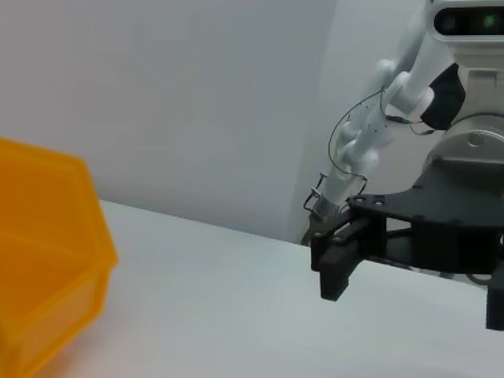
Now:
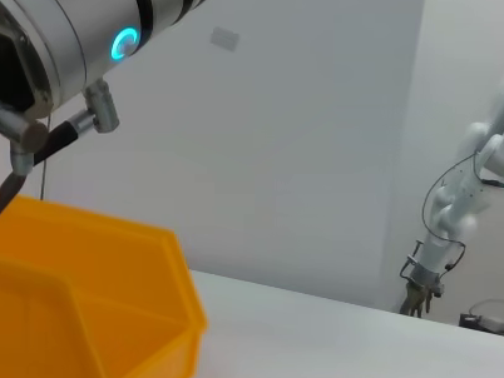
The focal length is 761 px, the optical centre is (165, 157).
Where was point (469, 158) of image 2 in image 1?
[376, 94]
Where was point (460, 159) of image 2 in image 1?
[367, 95]
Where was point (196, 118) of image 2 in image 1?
[110, 39]
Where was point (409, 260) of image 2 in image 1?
[313, 193]
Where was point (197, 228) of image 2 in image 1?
[108, 156]
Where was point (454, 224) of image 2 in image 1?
[358, 159]
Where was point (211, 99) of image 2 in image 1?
[127, 20]
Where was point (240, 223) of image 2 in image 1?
[152, 152]
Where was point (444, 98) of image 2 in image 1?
[355, 34]
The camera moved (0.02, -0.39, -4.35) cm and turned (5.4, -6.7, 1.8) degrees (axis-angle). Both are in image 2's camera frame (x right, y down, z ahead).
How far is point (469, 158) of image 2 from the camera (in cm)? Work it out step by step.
Match in image 1: (376, 94)
Lens distortion: small
Corrected for the turn = (376, 94) rotated by (-5.4, 6.7, -1.8) degrees = (473, 157)
Shift in x = 473 − 469 = 4 px, too small to triangulate
Depth ≈ 199.0 cm
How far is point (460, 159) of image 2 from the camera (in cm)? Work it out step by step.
Match in image 1: (367, 95)
Lens distortion: small
Corrected for the turn = (367, 95) rotated by (-5.4, 6.7, -1.8) degrees = (464, 158)
Shift in x = 464 − 460 = 4 px, too small to triangulate
Depth ≈ 202.1 cm
